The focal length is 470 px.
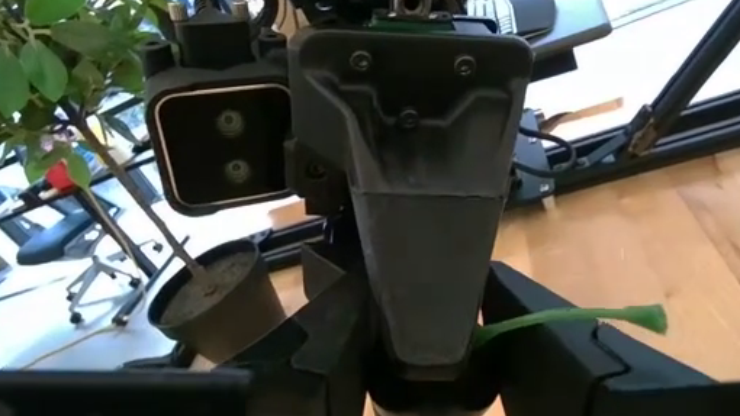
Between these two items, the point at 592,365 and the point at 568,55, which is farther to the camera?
the point at 568,55

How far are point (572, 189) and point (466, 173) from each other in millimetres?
429

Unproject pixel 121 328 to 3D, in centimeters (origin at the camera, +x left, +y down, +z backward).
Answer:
(140.3, 68.0, -271.0)

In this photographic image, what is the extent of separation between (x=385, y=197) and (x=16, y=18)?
335 millimetres

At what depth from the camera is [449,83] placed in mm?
110

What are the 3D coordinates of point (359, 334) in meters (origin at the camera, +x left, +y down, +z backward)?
(0.002, 0.021, -0.077)

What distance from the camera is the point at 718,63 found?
38.5cm

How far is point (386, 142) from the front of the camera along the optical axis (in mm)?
108

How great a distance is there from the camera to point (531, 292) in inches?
3.37

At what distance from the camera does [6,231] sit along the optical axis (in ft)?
13.997

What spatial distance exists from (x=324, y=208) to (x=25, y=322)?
13.555ft

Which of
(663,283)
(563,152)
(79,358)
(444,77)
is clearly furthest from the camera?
(79,358)

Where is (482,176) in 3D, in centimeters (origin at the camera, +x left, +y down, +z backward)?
(-2.5, -0.7, -10.3)

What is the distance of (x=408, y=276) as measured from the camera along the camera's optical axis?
0.091m

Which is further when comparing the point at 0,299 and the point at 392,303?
the point at 0,299

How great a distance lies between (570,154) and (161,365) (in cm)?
49.4

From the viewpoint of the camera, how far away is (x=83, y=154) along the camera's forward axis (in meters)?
0.473

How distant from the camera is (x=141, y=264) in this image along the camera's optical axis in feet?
10.012

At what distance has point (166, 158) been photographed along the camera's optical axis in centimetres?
15.7

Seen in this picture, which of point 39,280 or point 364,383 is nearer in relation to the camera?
point 364,383

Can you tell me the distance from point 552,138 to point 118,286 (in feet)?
10.941

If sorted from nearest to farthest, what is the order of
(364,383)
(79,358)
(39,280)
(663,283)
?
(364,383) < (663,283) < (79,358) < (39,280)

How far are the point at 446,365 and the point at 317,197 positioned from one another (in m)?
0.094
